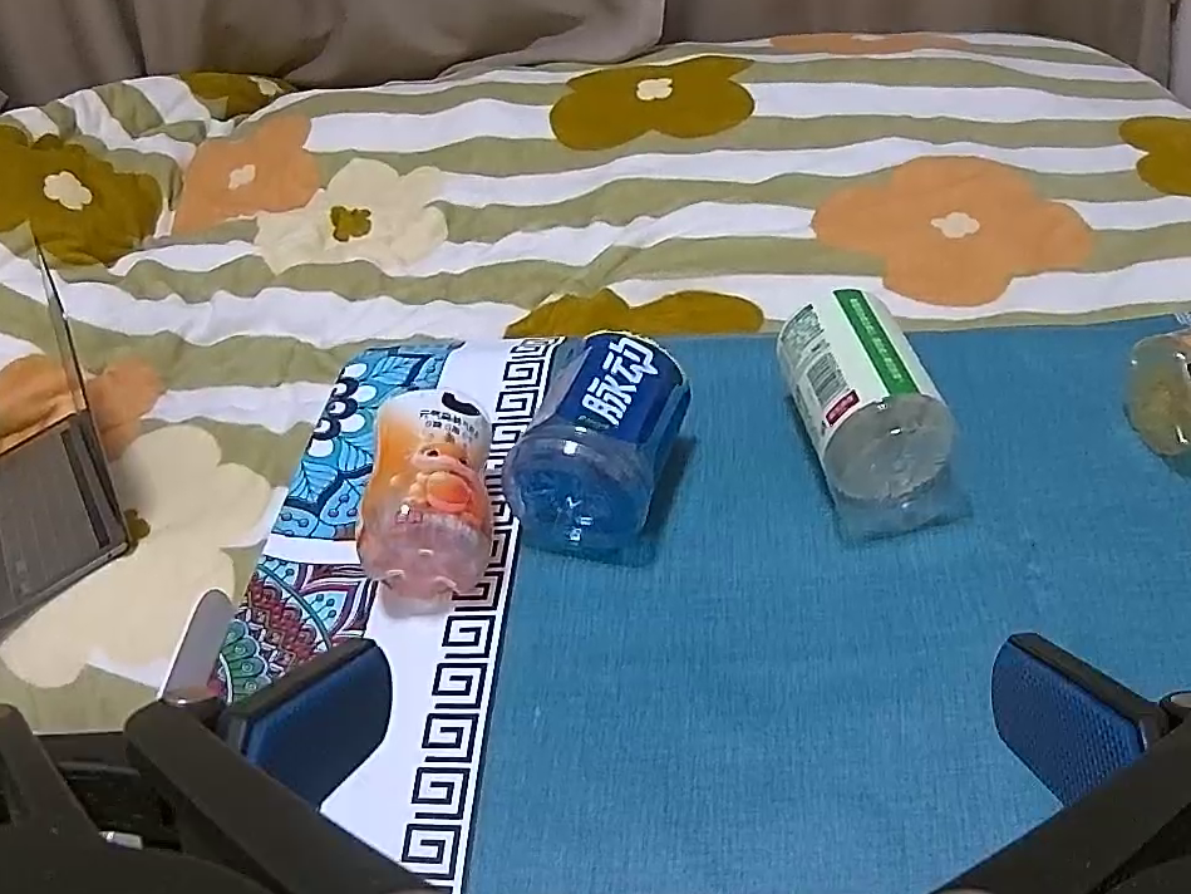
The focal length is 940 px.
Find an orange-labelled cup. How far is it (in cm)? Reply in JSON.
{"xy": [422, 495], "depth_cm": 36.5}
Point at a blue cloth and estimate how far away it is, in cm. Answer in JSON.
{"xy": [773, 666], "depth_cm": 36.2}
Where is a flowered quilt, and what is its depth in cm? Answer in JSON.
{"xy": [660, 188], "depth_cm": 100.4}
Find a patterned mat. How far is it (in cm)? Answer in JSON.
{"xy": [444, 666], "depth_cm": 37.0}
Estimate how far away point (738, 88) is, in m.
1.135
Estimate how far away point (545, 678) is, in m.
0.364
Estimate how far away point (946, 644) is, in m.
0.362
